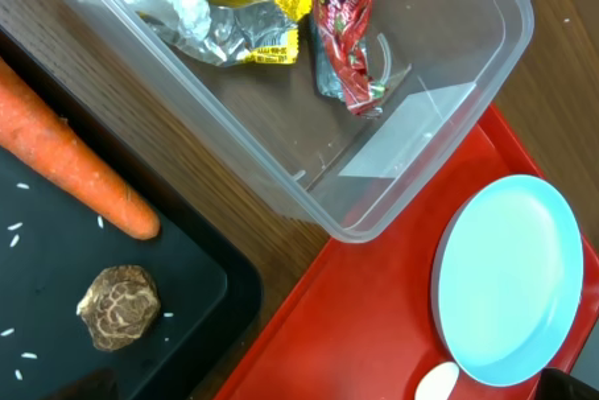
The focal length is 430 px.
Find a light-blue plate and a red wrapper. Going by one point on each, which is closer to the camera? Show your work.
Light-blue plate: at (507, 269), depth ≈ 39.3 cm
Red wrapper: at (339, 28), depth ≈ 28.1 cm
Depths: 28.1 < 39.3
Closer to the camera: red wrapper
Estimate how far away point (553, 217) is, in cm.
40.5
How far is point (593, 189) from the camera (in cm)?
45.3
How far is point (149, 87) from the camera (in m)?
0.245
